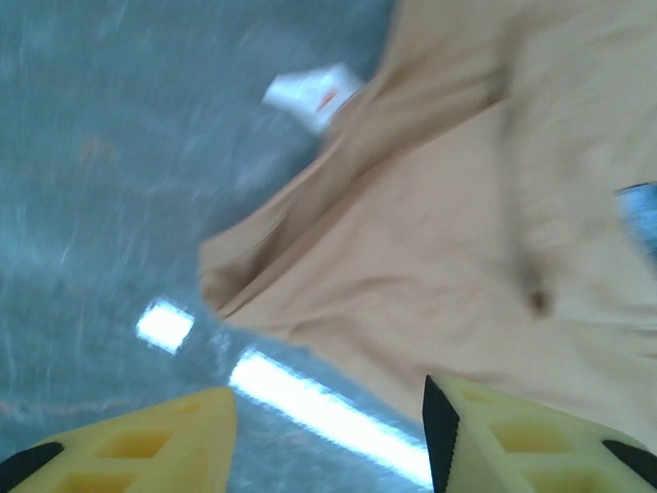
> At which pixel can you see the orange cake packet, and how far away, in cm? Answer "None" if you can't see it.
None
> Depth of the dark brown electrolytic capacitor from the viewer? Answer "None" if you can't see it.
None
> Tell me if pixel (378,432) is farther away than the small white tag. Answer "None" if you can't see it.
Yes
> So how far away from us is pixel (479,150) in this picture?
19.3 centimeters
